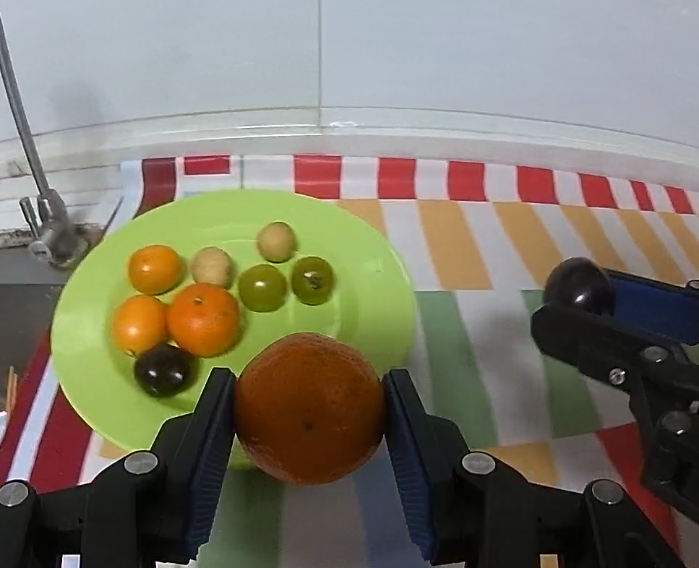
Measured from the camera, point (x=141, y=32) is 28.8 cm away.
Point (x=208, y=25) sits 29.5 cm from the camera.
Comparing how far point (x=337, y=196) and point (x=225, y=379) are from the camera, the farther is point (x=337, y=196).
Out of point (x=423, y=211) and point (x=149, y=373), the one further from the camera is point (x=423, y=211).
From where the picture was taken, point (x=555, y=481) is about 19.6 cm away.
Taking depth into account, point (x=141, y=32) and point (x=337, y=196) are 21.8 cm apart.
